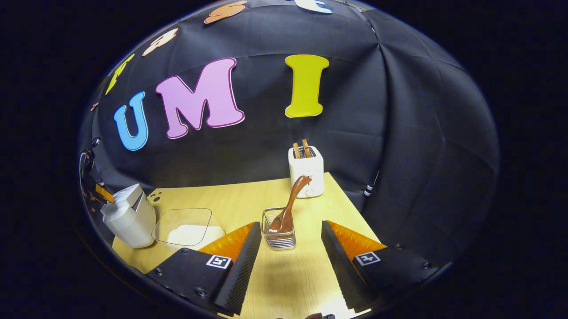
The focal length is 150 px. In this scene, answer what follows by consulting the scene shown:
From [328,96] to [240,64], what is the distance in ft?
1.222

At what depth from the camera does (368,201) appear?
2.143 ft

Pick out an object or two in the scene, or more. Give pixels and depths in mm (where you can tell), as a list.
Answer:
- toaster (305,170): 481 mm
- pale wood-grain tabletop (284,275)
- rice container (186,228): 369 mm
- brown wooden spoon (290,203): 338 mm
- chopstick holder (278,237): 295 mm
- small square black-and-white marker (218,262): 60 mm

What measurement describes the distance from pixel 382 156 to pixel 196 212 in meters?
0.796

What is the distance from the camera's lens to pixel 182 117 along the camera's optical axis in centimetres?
43.1

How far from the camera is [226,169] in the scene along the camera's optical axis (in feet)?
2.106

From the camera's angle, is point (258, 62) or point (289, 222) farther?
point (258, 62)

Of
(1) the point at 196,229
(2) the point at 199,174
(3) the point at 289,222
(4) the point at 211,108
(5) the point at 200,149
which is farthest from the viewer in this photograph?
(2) the point at 199,174

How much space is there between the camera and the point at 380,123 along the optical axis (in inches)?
20.22

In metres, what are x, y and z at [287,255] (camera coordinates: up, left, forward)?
(-0.271, -0.007, 0.298)

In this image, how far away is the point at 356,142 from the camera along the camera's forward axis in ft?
1.951

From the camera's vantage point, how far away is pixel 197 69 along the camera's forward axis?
34.0cm

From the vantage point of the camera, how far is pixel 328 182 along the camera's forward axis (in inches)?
24.37

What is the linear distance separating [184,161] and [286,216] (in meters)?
0.570

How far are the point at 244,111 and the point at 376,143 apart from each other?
0.589 metres

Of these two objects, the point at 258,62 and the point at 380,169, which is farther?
the point at 380,169

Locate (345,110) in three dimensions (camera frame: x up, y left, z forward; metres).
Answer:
(0.253, -0.255, 0.534)

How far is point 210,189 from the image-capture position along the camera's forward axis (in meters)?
0.668
